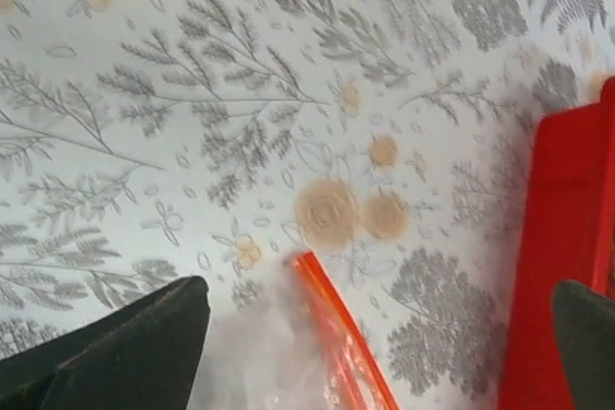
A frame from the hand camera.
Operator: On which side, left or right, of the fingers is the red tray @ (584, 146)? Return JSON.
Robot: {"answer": "right"}
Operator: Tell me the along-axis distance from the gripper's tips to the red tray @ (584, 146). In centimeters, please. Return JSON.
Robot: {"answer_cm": 20.7}
